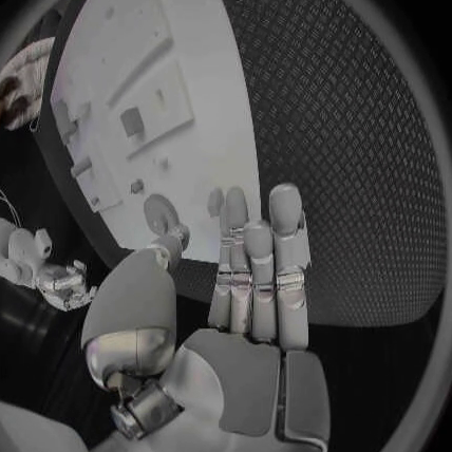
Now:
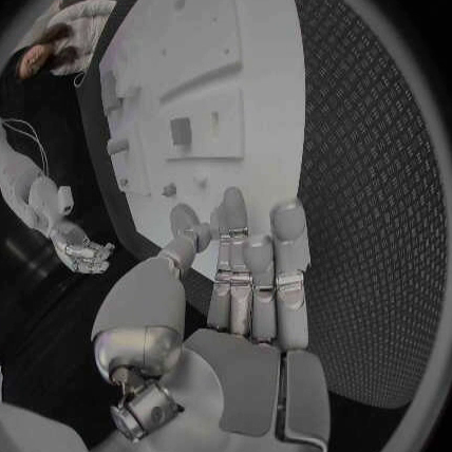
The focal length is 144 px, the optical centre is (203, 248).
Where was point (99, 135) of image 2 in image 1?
[63, 168]
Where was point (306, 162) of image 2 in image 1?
[254, 97]
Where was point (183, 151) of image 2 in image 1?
[139, 140]
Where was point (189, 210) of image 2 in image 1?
[159, 197]
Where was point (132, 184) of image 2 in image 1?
[103, 199]
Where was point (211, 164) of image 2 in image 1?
[167, 140]
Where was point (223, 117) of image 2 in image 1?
[166, 91]
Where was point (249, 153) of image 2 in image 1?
[199, 113]
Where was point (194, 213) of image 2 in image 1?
[165, 198]
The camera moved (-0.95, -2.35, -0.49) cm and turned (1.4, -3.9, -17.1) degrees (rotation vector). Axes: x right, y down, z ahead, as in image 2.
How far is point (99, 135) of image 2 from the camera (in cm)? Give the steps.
Match in image 1: (63, 168)
Lens distortion: too large to triangulate
Depth ≈ 31.8 cm
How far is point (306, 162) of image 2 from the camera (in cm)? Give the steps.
Match in image 1: (254, 97)
Lens distortion: too large to triangulate
Depth ≈ 9.3 cm
